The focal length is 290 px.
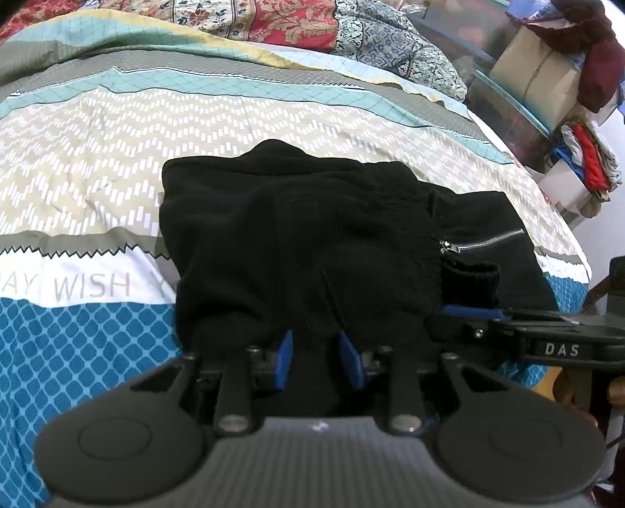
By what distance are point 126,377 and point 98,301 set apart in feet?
0.181

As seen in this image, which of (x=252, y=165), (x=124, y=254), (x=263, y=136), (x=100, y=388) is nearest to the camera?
(x=100, y=388)

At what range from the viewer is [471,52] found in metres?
0.794

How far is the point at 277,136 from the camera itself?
313 mm

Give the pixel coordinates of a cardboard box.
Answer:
(535, 78)

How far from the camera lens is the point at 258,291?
5.55 inches

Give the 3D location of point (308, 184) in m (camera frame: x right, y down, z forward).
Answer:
(-0.008, -0.055, 0.189)

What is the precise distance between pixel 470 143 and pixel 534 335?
55.3 centimetres

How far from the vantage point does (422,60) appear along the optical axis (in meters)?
0.683

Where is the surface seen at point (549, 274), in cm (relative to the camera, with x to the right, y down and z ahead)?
(34.7, 1.1, 33.9)

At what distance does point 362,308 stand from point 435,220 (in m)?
0.129

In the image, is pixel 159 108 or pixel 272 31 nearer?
pixel 159 108

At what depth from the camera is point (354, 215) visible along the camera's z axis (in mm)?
189

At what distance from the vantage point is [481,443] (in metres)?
0.046

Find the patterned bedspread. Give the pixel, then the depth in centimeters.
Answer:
(116, 156), 21.3 centimeters

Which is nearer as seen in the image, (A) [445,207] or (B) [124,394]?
(B) [124,394]

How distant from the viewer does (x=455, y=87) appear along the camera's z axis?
0.725 m

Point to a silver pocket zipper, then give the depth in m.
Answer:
(486, 243), 0.270 m

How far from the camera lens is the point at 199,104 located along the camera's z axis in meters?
0.312
